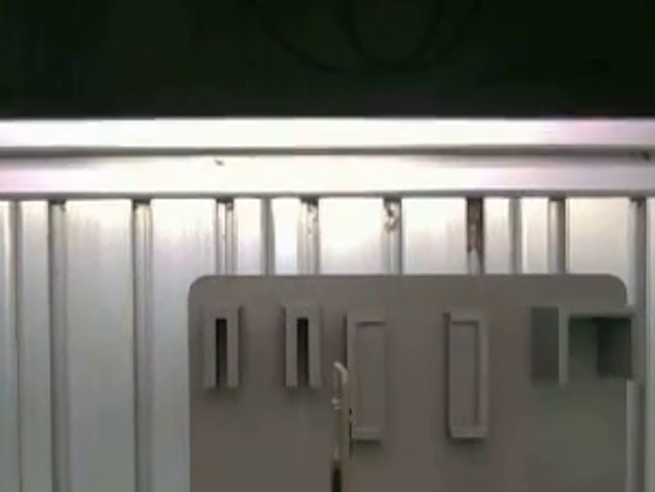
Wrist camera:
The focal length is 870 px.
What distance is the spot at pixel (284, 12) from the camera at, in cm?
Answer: 127.1cm.
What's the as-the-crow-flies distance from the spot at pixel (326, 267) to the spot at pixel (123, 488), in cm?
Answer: 14.3cm.
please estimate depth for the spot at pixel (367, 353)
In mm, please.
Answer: 396mm.
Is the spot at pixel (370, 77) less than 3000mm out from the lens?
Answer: Yep.
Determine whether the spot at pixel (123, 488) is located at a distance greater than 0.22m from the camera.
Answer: Yep.
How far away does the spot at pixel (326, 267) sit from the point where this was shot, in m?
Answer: 0.413m.
